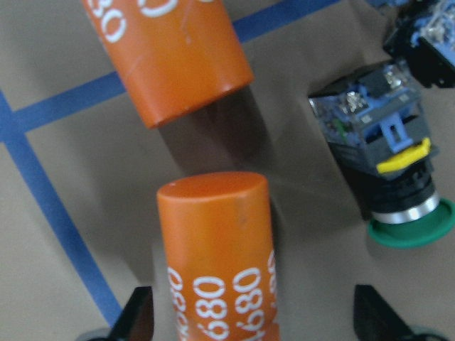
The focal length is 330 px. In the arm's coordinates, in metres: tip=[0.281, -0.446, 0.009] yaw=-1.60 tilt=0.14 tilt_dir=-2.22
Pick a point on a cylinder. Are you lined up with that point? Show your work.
Cylinder: at (215, 213)
Spot straight below the gripper: (254, 289)
Gap right in the image ≈ -0.021 m
Gap up in the image ≈ 0.050 m
Image right, in the arm's axes = (cos(yaw), sin(yaw)) = (cos(-1.60), sin(-1.60)) = (-0.029, -1.000)
Image up, in the arm's axes = (-sin(yaw), cos(yaw)) = (1.000, -0.029)
Move = gap right × image right + gap up × image up = -0.021 × (-0.029, -1.000) + 0.050 × (1.000, -0.029) = (0.051, 0.020) m
Goal = tip + move = (0.281, -0.446) + (0.051, 0.020) = (0.332, -0.426) m
Distance to move = √(0.051² + 0.020²) = 0.055 m
Lined up (within 0.02 m)? 0.055 ≥ 0.02, so no
